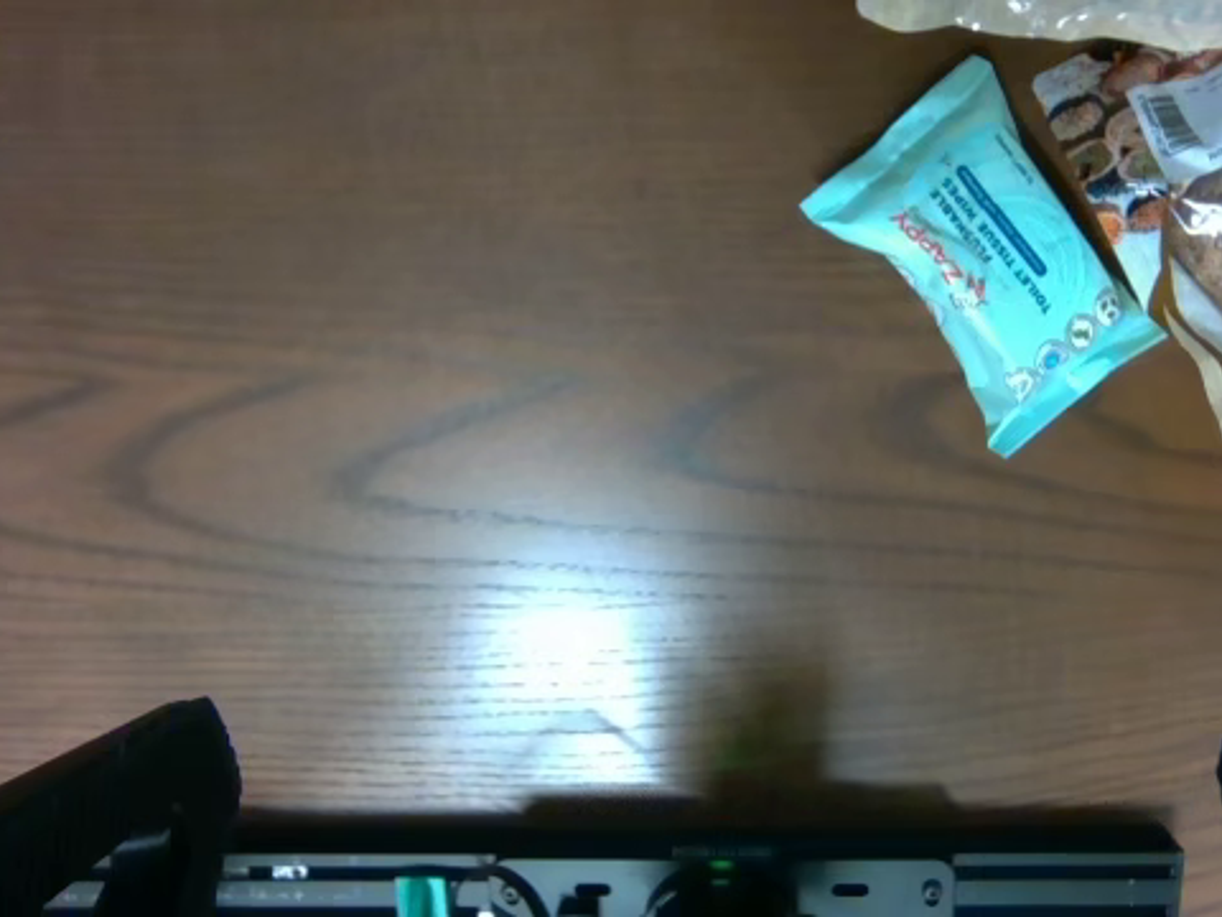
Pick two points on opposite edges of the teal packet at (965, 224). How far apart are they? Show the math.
Physical size ≈ 12.3 cm
Opposite edges: (890, 130), (1093, 385)
Size in pixels = √((1093 - 890)² + (385 - 130)²) = 326 px
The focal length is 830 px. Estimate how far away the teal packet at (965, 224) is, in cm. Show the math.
Distance = focal length · physical size / size in pixels = 830 · 12.3 / 326 = 31.3 cm
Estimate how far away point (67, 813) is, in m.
0.07
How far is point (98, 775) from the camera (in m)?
0.07
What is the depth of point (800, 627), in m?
0.36
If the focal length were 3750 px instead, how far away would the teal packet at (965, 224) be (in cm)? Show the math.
Distance = focal length · physical size / size in pixels = 3750 · 12.3 / 326 = 141.5 cm
